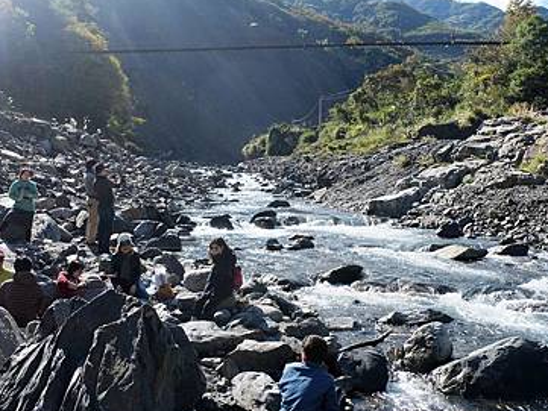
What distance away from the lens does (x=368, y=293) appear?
15602 mm

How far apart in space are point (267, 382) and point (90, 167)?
35.3 ft

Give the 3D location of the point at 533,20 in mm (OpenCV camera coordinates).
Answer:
(18151, -13023, 47324)

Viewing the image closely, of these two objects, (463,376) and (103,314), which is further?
(463,376)

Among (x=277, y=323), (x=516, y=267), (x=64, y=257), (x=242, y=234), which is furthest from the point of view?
(x=242, y=234)

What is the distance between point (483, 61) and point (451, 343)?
1905 inches

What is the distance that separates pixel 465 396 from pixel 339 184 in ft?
102

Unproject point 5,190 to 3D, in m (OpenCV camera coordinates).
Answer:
(-8.47, -0.47, 20.30)

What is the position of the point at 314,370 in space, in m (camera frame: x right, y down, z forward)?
(0.42, 1.74, 7.10)

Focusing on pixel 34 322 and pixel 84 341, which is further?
pixel 34 322

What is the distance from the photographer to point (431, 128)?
144 feet

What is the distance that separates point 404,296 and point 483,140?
23058 millimetres

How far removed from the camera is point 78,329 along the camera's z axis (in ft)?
21.0

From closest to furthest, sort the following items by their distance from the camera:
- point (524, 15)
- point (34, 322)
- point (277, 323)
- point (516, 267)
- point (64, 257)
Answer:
point (34, 322) < point (277, 323) < point (64, 257) < point (516, 267) < point (524, 15)

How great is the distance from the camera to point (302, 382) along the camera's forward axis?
7.02 metres

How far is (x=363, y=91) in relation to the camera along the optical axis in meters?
72.4

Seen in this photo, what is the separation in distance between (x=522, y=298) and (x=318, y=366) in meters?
9.42

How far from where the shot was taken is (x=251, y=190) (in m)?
43.8

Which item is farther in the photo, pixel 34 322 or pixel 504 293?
pixel 504 293

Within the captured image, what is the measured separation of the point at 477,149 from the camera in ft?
114

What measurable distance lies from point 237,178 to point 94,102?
1320cm

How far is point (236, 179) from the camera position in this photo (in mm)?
52881

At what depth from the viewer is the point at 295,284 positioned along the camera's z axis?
16154 millimetres
